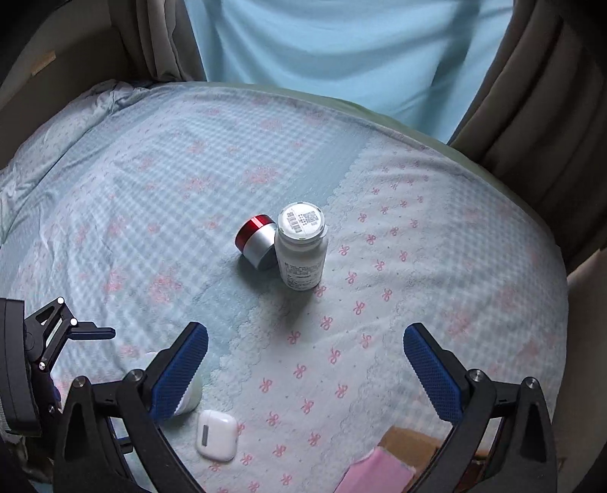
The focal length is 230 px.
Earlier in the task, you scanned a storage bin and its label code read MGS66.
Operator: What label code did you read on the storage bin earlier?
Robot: The label code on the storage bin was MGS66.
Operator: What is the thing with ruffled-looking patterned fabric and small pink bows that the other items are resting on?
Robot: A bed sheet or cover
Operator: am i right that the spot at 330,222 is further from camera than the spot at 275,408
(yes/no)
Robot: Yes.
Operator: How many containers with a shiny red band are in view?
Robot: One
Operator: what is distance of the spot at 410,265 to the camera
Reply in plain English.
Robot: Its depth is about 28.2 centimeters.
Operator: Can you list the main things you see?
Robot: White bottle, red and silver container, small white case, patterned bedding, curtains, gripper fingers, cardboard and pink item
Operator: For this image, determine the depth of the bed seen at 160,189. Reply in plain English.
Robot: Somewhere near 33.0 centimeters.
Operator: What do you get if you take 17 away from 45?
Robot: Taking 17 away from 45 leaves 28.
